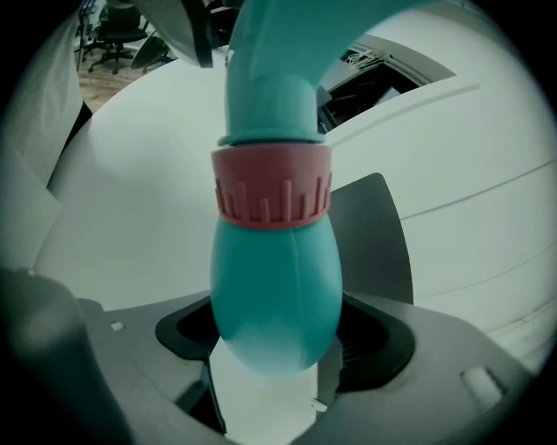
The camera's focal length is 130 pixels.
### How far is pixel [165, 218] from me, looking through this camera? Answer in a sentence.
Pixel [165, 218] sits about 16.2 cm away.

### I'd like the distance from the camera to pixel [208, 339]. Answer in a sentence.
I'd estimate 6.8 cm.

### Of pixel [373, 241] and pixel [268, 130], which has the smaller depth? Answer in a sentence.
Pixel [268, 130] is closer.

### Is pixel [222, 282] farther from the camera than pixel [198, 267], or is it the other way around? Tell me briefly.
Farther: pixel [198, 267]

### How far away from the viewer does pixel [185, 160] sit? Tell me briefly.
Close to 20.1 cm.

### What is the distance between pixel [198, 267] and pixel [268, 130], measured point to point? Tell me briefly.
Best guess: 20.7 cm.

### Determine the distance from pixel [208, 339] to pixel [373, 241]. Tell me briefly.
roughly 32.0 cm

